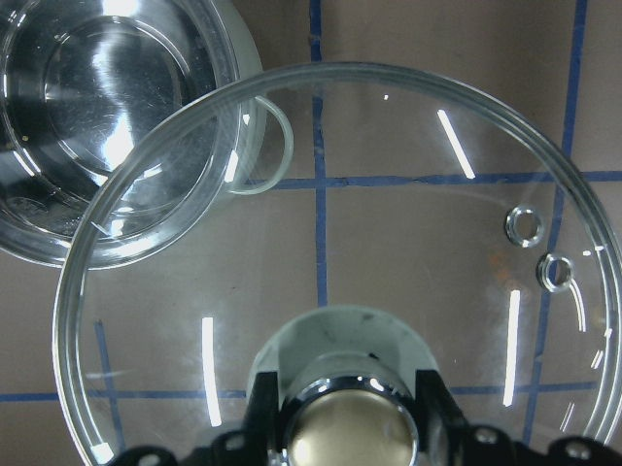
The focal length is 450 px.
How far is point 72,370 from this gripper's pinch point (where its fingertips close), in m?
0.121

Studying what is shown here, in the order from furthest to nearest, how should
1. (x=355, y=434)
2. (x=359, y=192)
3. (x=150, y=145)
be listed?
(x=359, y=192) → (x=150, y=145) → (x=355, y=434)

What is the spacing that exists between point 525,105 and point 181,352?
428mm

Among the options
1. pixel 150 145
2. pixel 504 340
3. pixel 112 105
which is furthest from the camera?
pixel 504 340

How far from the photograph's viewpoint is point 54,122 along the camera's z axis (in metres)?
0.392

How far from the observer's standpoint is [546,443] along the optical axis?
51.1 cm

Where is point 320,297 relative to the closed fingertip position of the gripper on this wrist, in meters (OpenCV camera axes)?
(-0.004, 0.010, 0.314)

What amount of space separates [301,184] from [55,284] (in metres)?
0.280

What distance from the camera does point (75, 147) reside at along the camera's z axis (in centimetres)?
39.8

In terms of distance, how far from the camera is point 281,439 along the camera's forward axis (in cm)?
13.6

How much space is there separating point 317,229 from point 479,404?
10.63 inches

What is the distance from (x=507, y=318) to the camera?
476 millimetres

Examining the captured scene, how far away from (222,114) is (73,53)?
10.34 inches

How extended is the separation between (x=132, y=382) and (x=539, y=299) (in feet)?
1.462

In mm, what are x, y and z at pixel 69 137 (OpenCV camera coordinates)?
(-214, -84, 396)

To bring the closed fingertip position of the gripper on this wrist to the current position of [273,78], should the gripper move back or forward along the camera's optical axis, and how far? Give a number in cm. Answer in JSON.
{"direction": "forward", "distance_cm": 2.8}

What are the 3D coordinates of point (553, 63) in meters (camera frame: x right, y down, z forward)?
(0.219, -0.154, 0.409)

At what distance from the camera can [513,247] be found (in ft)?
1.485

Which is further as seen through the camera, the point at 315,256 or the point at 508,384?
the point at 508,384

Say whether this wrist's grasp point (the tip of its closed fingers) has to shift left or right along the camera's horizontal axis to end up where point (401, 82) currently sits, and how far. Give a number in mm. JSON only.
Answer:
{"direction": "right", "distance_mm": 25}

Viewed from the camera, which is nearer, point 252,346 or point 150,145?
point 150,145

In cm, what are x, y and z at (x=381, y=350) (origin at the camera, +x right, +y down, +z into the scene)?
(2.3, 4.0, 15.2)

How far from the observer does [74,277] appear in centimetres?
19.3

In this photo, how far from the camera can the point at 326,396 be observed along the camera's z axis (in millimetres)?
132

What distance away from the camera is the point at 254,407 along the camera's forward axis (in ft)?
0.428

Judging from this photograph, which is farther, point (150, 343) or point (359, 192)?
point (150, 343)

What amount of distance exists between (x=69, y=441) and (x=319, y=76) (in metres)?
0.542
